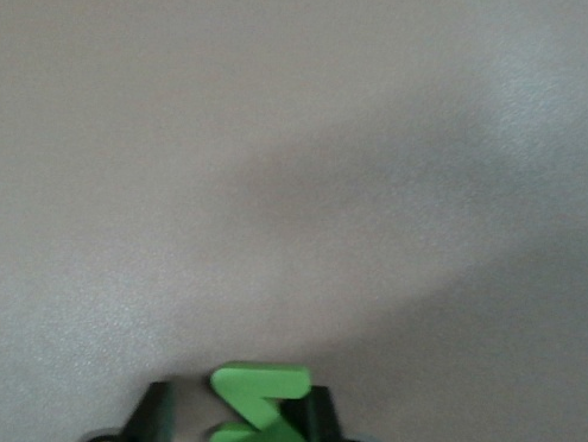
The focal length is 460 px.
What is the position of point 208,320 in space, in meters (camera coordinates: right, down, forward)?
(-0.030, 0.035, 0.158)

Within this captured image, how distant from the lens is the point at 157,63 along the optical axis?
0.540 ft

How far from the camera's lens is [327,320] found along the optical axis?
15.9 centimetres

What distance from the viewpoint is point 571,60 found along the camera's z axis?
0.553 feet

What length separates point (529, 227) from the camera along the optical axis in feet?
0.54

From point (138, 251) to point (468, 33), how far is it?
139 millimetres

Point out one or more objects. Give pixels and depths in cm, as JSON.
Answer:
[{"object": "green letter", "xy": [260, 410], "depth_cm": 14.7}]

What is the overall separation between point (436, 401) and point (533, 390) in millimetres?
34

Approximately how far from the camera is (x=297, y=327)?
0.16 meters

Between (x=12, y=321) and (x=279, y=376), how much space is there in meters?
0.10

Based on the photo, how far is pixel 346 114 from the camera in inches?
6.49

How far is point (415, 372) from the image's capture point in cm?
15.8

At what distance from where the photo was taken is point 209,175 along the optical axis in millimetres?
162

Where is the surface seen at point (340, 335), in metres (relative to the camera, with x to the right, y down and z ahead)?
(0.016, 0.040, 0.159)

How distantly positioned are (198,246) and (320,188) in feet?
0.15
